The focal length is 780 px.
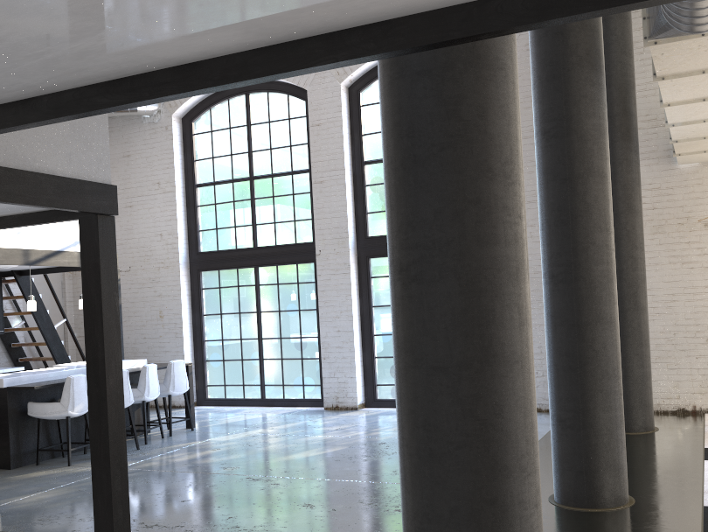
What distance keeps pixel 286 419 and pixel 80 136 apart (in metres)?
6.53

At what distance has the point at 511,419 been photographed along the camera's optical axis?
2.72 metres

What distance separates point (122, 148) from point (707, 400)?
9.62 metres

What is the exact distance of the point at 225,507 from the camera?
19.8 feet

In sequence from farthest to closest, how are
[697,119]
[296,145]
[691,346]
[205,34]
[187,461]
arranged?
1. [296,145]
2. [691,346]
3. [187,461]
4. [697,119]
5. [205,34]

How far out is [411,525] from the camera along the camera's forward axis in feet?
9.25

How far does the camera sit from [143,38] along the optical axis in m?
2.06

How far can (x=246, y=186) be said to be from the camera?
12.4m

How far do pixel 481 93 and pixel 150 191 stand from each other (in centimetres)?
1072

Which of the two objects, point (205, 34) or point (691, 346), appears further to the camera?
point (691, 346)

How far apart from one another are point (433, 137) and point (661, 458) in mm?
5363

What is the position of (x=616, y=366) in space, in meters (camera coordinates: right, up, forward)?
(1.89, -0.72, 5.56)

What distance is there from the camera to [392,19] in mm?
2024

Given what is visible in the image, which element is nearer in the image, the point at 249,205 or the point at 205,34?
the point at 205,34

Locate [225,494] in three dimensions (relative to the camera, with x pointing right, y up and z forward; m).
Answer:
(-1.09, -1.93, 6.45)

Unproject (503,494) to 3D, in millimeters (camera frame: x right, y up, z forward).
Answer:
(525, -800, 2689)

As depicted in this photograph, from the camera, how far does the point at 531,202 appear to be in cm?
1019

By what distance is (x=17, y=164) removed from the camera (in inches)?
170

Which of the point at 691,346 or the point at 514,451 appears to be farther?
the point at 691,346

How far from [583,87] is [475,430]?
3645 mm

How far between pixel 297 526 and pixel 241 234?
750 centimetres

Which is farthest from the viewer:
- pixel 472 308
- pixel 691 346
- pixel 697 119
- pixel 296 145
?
pixel 296 145

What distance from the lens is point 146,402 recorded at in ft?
30.7
